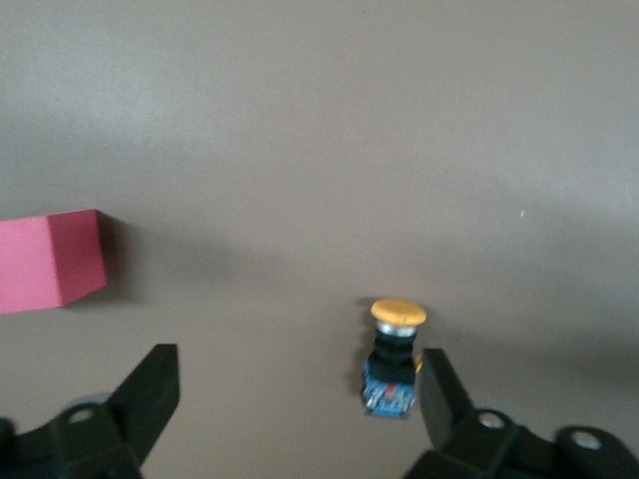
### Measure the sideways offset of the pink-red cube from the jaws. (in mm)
left: 176

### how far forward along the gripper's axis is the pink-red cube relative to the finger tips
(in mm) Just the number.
116

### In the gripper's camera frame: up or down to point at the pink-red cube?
up

